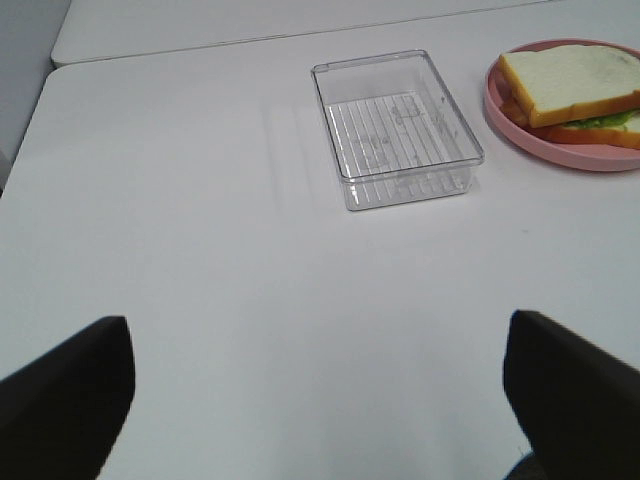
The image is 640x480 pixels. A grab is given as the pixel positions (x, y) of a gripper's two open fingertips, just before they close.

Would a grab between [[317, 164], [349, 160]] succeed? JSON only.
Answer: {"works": true}

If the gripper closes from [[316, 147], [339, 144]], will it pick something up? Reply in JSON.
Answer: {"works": true}

